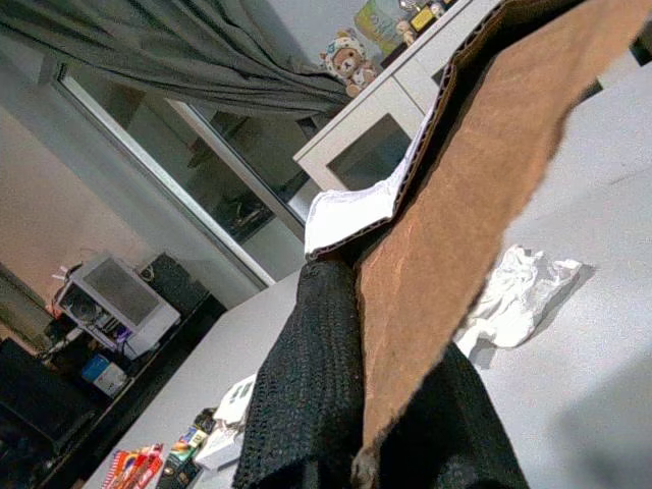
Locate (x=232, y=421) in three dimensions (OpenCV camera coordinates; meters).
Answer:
(-0.101, 0.196, 0.445)

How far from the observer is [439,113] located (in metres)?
0.068

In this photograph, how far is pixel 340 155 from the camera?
1.124 m

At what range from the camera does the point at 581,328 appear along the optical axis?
245mm

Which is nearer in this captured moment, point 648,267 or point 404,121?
point 648,267

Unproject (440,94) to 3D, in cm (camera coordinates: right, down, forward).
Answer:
(1.9, -2.4, 6.8)

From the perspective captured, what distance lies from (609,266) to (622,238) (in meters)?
0.026

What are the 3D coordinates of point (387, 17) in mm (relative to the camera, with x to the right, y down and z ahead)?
(171, -620, 1142)

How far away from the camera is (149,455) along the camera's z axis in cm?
63.8

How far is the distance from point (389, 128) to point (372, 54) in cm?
31.9

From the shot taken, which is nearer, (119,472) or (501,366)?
(501,366)

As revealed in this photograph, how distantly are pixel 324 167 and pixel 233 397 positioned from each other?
2.531 ft

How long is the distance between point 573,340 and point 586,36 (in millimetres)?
235

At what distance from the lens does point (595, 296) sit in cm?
25.6

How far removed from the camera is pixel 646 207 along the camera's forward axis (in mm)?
284

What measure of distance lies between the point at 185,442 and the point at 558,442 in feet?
1.473

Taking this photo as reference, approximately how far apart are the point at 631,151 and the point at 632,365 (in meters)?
0.224

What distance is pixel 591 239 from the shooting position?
0.977ft

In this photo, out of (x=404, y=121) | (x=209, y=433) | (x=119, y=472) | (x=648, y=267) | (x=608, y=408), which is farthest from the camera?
(x=404, y=121)

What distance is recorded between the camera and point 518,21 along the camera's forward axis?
6.3cm

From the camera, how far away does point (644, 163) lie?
1.063ft

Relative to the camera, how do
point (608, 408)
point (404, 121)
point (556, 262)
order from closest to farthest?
point (608, 408)
point (556, 262)
point (404, 121)
